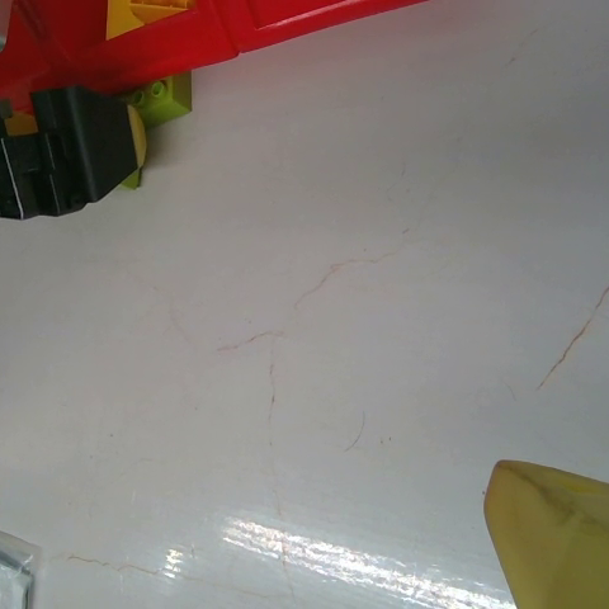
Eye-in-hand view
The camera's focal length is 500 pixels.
You point straight at the red container at pixel (60, 47) after moving 10 centimetres left and 8 centimetres up.
The distance from the camera to the red container at pixel (60, 47) comes out to 29 centimetres.
